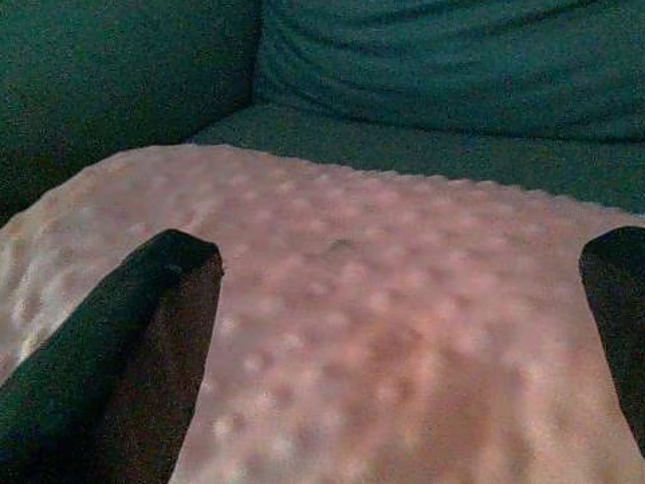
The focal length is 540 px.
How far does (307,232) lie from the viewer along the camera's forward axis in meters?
0.23

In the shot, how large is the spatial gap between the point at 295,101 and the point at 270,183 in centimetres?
31.6

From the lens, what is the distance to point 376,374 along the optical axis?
0.16 metres

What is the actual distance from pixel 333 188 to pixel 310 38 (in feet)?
1.05

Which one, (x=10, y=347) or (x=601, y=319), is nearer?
(x=601, y=319)

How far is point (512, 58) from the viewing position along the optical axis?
0.45 metres

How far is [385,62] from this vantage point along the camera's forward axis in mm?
494

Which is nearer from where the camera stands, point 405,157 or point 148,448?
point 148,448

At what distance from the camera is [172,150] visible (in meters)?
0.32

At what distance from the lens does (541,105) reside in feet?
1.50

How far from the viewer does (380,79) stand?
1.662 ft

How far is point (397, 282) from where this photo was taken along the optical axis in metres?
0.19

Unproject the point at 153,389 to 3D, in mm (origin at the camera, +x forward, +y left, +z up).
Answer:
(74, 22, -19)

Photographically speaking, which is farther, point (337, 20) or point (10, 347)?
point (337, 20)

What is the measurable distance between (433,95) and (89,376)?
47.2 cm

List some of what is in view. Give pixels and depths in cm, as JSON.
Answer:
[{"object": "pillow", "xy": [389, 343], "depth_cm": 17.1}]

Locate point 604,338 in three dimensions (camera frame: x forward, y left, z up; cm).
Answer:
(9.6, -5.1, -1.8)

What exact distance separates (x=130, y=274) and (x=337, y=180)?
0.20m
